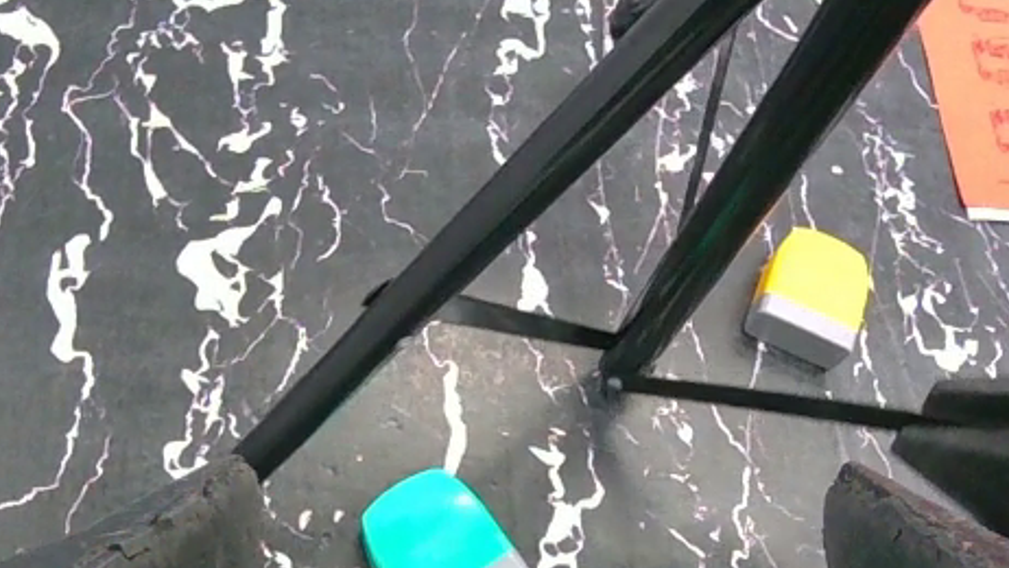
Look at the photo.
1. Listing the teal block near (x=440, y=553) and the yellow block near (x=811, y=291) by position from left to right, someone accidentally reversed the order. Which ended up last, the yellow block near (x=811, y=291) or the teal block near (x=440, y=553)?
The teal block.
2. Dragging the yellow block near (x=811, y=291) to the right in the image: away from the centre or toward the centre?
Away from the centre.
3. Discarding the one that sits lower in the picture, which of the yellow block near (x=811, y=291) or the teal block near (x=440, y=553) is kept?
The yellow block.
